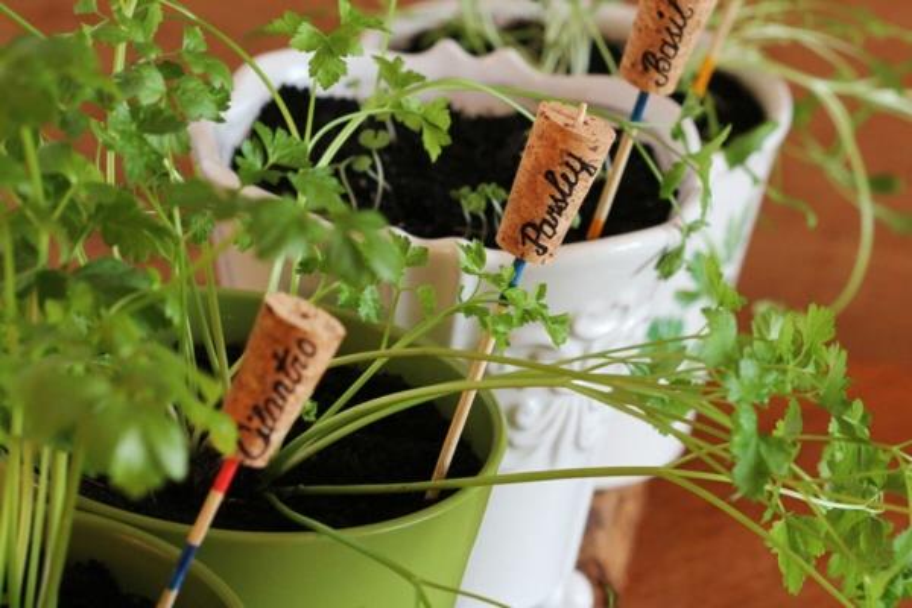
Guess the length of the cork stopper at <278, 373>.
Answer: Roughly 4.0 centimeters
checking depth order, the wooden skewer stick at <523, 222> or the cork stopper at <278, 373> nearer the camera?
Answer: The cork stopper
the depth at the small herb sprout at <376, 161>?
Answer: Roughly 72.3 centimeters
